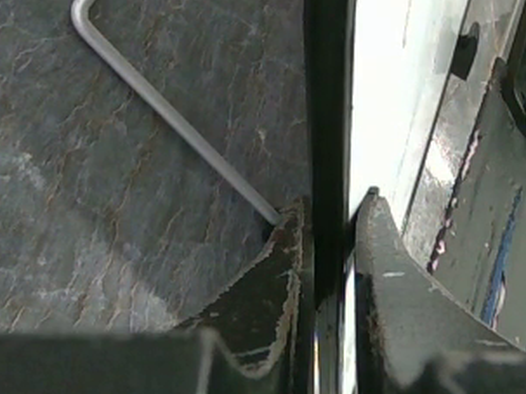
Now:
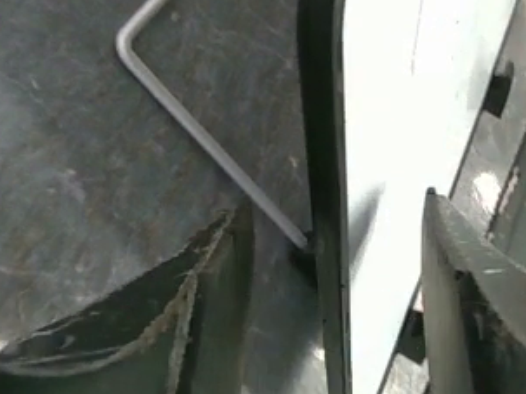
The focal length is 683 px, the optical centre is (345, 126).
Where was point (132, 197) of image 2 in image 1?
[95, 180]
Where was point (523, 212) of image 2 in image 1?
[484, 175]
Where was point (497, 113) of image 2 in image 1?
[463, 75]
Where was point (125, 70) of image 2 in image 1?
[81, 41]
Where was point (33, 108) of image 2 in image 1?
out of view
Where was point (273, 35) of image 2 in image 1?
out of view
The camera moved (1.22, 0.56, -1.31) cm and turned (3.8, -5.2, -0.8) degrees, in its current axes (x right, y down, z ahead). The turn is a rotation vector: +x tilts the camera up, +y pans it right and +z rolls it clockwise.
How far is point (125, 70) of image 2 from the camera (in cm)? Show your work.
In image 1: (81, 41)
Lens distortion: small
Without the rotation = (81, 41) rotated by (-3.8, 5.2, 0.8) degrees = (152, 85)
Shift in x = 152 - 125 = 27 px
Pixels from centre = 152 - 345 = -193 px
Depth = (focal length · move right - pixels from centre · move ahead) / shift = (683 · 1.22 - (-193) · (-1.31)) / 27 = (833.26 - 252.83) / 27 = 580.43 / 27 = 21.5 cm
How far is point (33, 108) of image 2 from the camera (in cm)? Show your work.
In image 1: out of view, so can't triangulate
Estimated depth ≈ 19.5 cm
